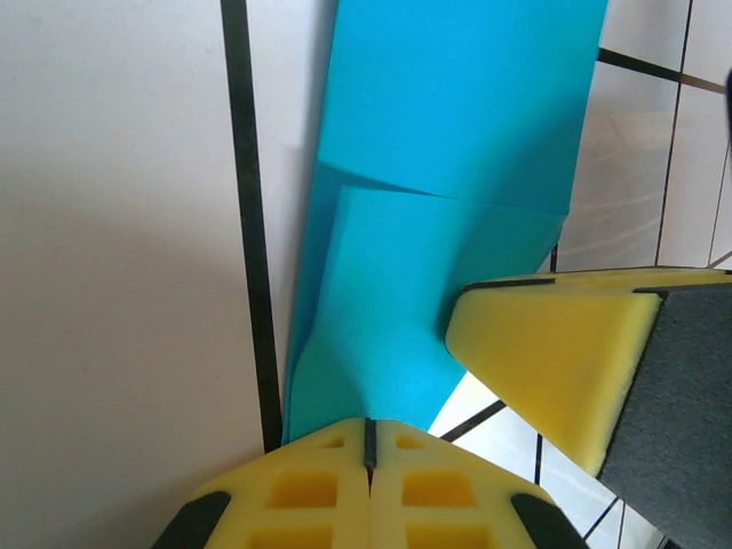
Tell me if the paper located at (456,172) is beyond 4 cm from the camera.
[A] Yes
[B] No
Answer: [A] Yes
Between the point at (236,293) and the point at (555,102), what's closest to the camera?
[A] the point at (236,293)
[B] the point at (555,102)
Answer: [A] the point at (236,293)
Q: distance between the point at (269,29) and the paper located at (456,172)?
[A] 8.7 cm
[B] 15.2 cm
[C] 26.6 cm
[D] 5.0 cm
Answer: [D] 5.0 cm
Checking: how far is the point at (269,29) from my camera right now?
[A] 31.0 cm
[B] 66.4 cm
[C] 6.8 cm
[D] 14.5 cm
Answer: [C] 6.8 cm
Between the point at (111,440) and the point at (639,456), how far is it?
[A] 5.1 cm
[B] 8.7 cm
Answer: [B] 8.7 cm
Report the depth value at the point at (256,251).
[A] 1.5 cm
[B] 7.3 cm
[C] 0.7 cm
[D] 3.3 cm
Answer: [B] 7.3 cm
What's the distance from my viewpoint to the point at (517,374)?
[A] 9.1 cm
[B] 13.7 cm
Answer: [A] 9.1 cm
